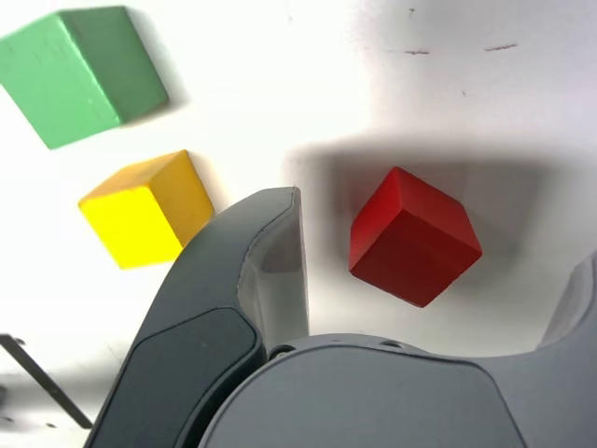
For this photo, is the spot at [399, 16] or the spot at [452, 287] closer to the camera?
The spot at [399, 16]
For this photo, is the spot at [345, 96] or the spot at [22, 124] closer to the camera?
The spot at [345, 96]
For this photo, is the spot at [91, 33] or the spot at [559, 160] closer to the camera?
The spot at [91, 33]
